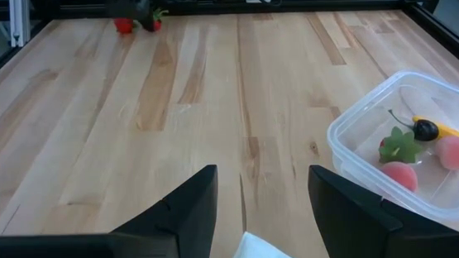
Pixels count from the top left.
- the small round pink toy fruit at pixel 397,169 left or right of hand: right
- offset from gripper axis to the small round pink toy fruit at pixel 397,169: right by 13.0 cm / down by 6.6 cm
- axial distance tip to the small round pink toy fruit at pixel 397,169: 12.2 cm
